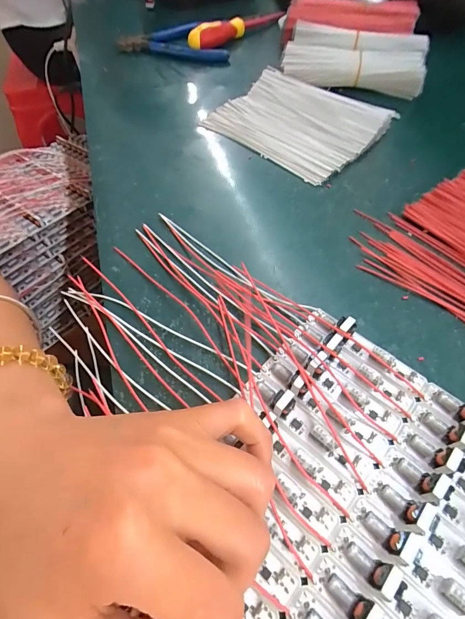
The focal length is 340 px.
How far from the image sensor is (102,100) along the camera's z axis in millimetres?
381

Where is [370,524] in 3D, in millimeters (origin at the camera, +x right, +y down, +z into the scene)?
(61, 96, 151)

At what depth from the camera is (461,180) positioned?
26.9 centimetres

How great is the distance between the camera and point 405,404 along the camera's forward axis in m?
0.185

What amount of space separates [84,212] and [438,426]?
1.617 ft

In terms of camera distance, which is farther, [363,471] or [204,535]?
[363,471]

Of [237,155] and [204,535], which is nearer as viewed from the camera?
[204,535]

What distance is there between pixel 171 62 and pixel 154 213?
284 mm

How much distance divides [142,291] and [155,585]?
0.561ft

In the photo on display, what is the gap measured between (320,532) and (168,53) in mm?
536

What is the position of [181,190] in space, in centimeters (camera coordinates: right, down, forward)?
(-4.3, -10.3, 29.2)

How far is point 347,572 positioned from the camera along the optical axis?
0.146m

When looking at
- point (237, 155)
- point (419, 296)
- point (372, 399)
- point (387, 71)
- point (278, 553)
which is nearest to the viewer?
point (278, 553)

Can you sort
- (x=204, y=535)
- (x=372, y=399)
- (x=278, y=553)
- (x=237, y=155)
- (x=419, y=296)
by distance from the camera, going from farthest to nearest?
(x=237, y=155) → (x=419, y=296) → (x=372, y=399) → (x=278, y=553) → (x=204, y=535)

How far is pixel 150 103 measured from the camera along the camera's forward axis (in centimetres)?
38.0

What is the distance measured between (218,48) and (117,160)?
0.232m

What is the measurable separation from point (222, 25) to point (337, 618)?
1.862 ft

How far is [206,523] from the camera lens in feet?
0.370

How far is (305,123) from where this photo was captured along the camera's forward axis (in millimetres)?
338

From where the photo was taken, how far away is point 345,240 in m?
0.257

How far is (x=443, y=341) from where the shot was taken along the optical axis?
0.208 metres

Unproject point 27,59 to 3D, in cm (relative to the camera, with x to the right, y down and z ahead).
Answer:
(-59.7, -73.0, 99.2)

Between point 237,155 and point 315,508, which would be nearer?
point 315,508
